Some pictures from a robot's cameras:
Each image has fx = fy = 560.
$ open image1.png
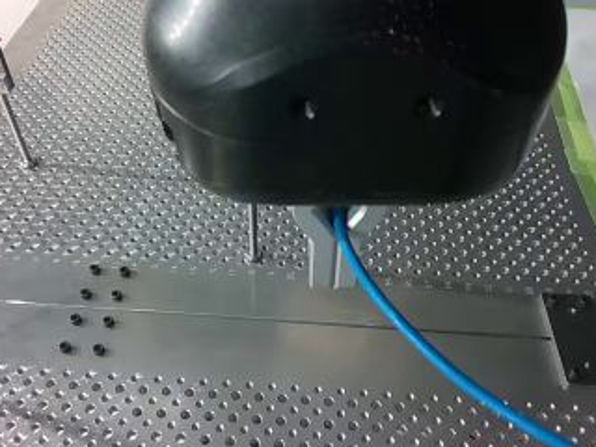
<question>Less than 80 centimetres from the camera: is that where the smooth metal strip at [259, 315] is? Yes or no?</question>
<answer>Yes</answer>
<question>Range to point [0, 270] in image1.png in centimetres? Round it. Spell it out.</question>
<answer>Fifty-six centimetres</answer>
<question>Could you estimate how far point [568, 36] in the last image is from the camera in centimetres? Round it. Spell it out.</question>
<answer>Ninety-four centimetres</answer>
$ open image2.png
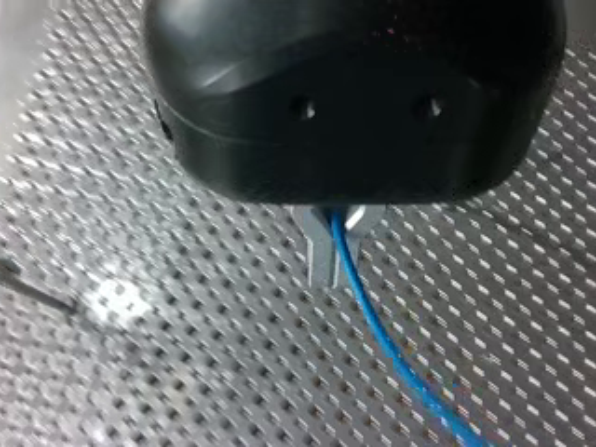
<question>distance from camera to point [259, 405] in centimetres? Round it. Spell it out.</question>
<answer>Forty-one centimetres</answer>
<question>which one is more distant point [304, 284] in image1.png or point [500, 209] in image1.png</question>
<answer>Point [500, 209] in image1.png</answer>
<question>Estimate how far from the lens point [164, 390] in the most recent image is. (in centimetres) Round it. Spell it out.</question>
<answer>Forty-one centimetres</answer>
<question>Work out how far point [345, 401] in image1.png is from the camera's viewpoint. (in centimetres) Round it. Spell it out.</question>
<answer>Forty-eight centimetres</answer>
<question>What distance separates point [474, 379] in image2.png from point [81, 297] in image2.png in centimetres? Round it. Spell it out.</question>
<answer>Thirty centimetres</answer>
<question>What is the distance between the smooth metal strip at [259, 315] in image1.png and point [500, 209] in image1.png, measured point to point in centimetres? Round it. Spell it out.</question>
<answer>Thirty-one centimetres</answer>
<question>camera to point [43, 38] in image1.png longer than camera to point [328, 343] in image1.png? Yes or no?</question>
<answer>Yes</answer>
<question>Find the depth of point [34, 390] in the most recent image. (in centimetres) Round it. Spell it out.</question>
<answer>Forty-one centimetres</answer>
